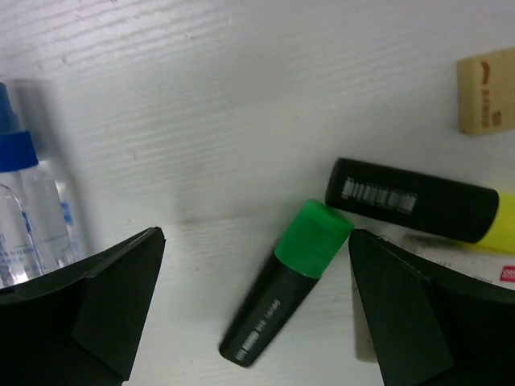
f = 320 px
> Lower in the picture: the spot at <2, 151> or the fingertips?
the fingertips
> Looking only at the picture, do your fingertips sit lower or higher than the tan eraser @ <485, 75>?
lower
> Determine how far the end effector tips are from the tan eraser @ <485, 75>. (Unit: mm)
116
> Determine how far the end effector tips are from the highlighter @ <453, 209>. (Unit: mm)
89
